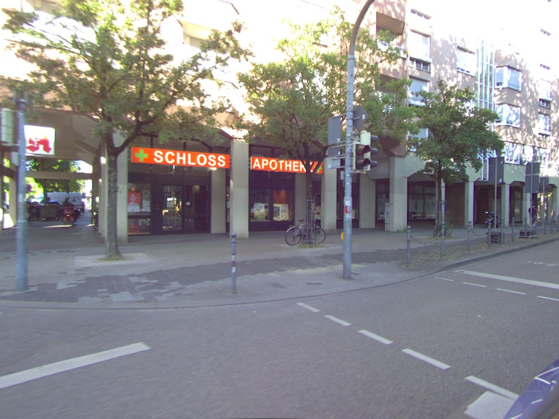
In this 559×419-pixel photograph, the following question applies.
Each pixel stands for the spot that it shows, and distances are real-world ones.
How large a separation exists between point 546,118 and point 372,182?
1797 centimetres

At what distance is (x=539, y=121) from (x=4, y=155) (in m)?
37.5

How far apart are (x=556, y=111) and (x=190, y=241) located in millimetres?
32242

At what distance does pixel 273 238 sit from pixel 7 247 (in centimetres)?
932

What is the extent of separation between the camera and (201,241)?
13369mm

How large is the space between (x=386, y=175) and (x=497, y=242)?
810 centimetres

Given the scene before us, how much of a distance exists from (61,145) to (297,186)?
45.4ft

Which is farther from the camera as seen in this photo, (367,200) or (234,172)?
(367,200)

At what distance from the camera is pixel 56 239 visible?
13.2 meters

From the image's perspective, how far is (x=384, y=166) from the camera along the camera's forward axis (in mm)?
21091

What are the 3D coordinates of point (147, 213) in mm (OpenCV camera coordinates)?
(-6013, 182, 15618)

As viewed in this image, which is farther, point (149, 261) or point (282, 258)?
point (282, 258)

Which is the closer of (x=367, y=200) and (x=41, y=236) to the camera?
(x=41, y=236)

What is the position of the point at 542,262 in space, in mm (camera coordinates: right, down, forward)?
(7313, 1432, 9973)

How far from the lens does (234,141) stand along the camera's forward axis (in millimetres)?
14661

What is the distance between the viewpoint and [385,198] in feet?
75.3

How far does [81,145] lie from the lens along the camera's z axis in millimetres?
19241

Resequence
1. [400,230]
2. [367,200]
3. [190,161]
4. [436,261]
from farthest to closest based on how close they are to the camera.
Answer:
[367,200], [400,230], [190,161], [436,261]

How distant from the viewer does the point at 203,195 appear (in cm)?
1705

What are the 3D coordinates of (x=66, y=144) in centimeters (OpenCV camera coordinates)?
(-1238, -364, 1971)

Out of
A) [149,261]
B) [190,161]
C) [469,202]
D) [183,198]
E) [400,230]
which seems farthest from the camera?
[469,202]

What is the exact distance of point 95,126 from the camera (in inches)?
334

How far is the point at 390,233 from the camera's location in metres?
17.4
